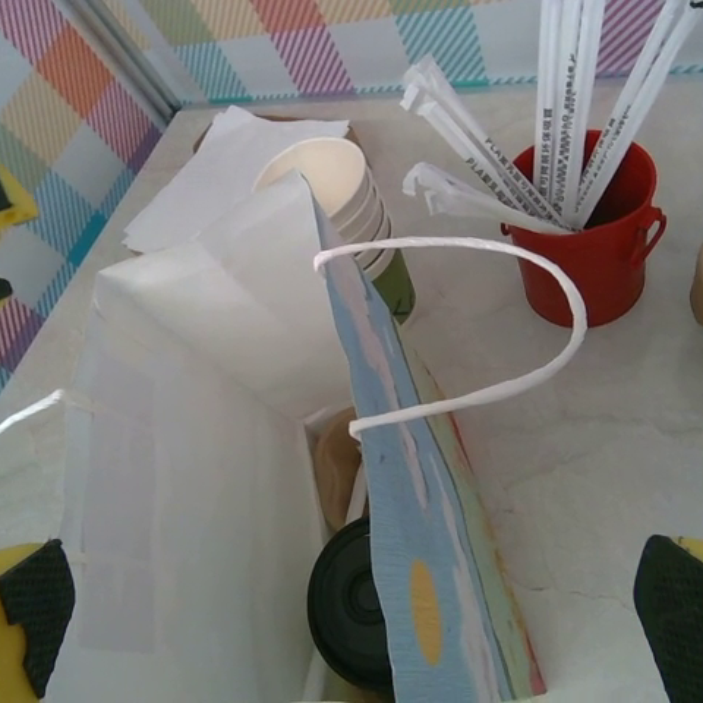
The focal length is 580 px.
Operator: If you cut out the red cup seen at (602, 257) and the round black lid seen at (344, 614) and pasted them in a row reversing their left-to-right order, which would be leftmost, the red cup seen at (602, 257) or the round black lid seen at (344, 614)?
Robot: the red cup
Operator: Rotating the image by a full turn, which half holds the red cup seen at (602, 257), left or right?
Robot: right
